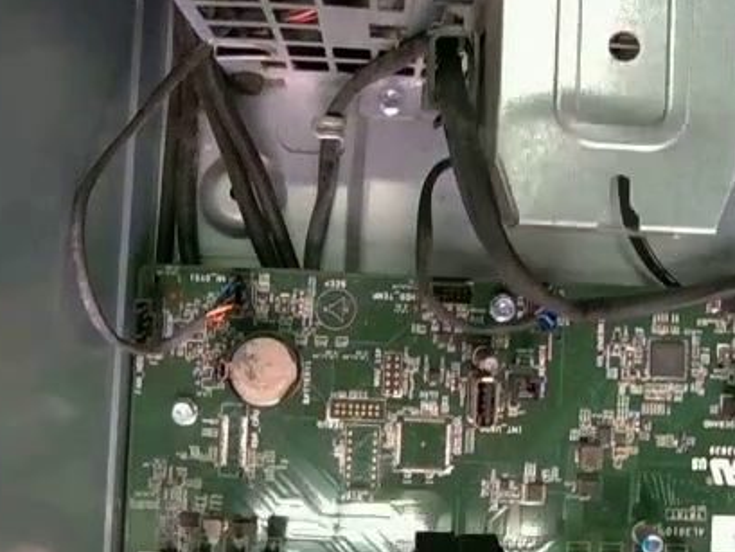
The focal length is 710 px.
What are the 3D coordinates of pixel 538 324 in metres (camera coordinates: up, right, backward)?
(-0.015, 0.052, -0.213)

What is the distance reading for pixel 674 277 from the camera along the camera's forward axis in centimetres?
22.5

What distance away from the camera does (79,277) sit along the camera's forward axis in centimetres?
17.7

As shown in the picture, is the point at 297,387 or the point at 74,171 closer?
the point at 74,171

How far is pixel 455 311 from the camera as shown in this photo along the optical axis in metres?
0.217

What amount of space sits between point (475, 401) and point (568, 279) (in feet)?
0.180

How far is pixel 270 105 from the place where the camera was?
237 mm

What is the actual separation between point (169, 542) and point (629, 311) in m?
0.153

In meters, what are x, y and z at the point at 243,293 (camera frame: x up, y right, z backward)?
(-0.005, -0.035, -0.203)

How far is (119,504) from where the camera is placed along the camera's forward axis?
0.705 ft

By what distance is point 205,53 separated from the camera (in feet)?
0.675

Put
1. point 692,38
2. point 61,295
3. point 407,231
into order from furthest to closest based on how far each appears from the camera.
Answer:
point 407,231, point 61,295, point 692,38

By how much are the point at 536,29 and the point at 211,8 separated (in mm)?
84

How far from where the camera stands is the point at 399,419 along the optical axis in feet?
0.709

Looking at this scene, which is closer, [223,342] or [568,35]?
[568,35]

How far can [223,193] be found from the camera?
0.233 m

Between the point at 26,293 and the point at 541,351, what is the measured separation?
14.1cm

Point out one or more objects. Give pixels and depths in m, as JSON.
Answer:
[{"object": "green motherboard", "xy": [423, 436], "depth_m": 0.216}]
